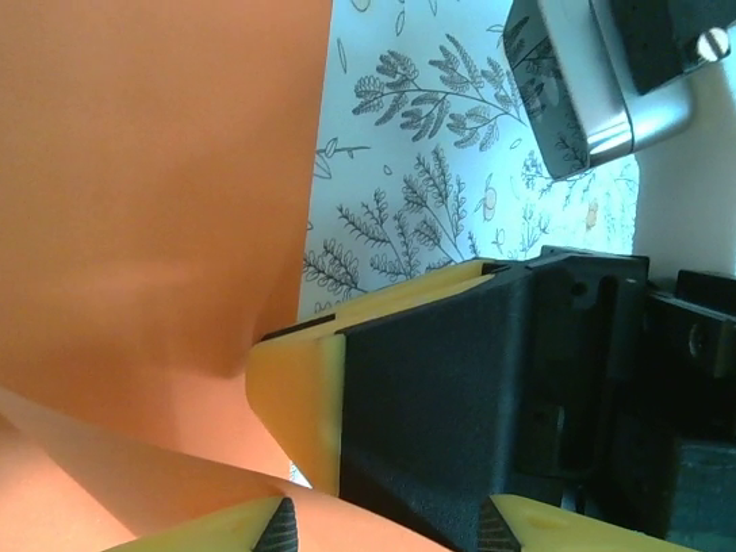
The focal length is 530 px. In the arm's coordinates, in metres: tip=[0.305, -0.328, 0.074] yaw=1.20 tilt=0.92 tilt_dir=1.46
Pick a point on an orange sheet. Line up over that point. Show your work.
Orange sheet: pixel (127, 142)
Spot straight below the gripper: (318, 486)
Gap right in the picture ≈ -0.010 m
Gap up in the picture ≈ 0.067 m
Picture right, in the arm's axes = (cos(yaw), sin(yaw)) = (cos(1.20), sin(1.20)) = (0.362, 0.932)
Picture up, in the arm's axes = (-sin(yaw), cos(yaw)) = (-0.932, 0.362)
Move = gap right × picture right + gap up × picture up = -0.010 × (0.362, 0.932) + 0.067 × (-0.932, 0.362) = (-0.066, 0.015) m
Target = tip + move = (0.305, -0.328) + (-0.066, 0.015) = (0.239, -0.313) m
Distance to move = √((-0.066)² + 0.015²) = 0.068 m
Lined up to begin with (within 0.02 m)? 0.068 ≥ 0.02, so no
